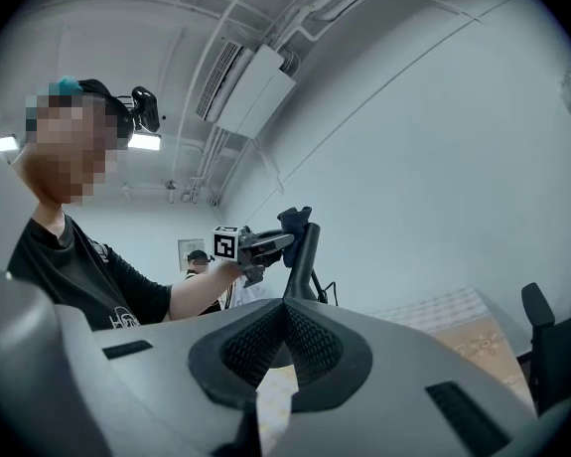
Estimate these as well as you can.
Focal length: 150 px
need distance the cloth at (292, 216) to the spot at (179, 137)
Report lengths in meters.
2.04

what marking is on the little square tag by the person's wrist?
It has a blocky black-and-white pattern, like a fiducial marker.

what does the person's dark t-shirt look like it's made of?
Soft fabric, probably cotton

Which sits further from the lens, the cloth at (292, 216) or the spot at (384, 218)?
spot at (384, 218)

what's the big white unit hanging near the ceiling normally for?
It looks like an air conditioner, which is used to cool or heat a room.

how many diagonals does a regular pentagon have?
Five

